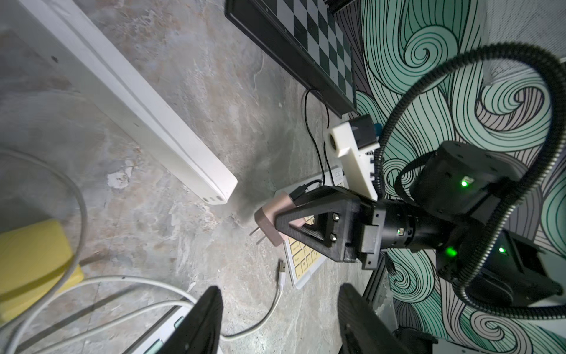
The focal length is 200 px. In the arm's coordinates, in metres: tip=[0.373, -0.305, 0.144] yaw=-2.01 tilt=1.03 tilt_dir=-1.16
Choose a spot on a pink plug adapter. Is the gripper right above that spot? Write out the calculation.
Pink plug adapter: pixel (269, 221)
Spot straight below the gripper: (171, 262)
Error right in the image ~ 0.071 m
Error up in the image ~ 0.037 m
Image right, in the arm's axes = (cos(yaw), sin(yaw)) = (cos(-2.01), sin(-2.01)) = (-0.425, -0.905)
Image up, in the arm's axes = (-sin(yaw), cos(yaw)) = (0.905, -0.425)
Move = error right * image right + error up * image up = 0.071 * (-0.425, -0.905) + 0.037 * (0.905, -0.425) = (0.003, -0.080) m
Target = tip + move = (0.373, -0.305) + (0.003, -0.080) = (0.376, -0.385) m
Length of the move = sqrt(0.003**2 + (-0.080)**2) = 0.080 m
Lined up (within 0.02 m)? 0.080 >= 0.02, so no
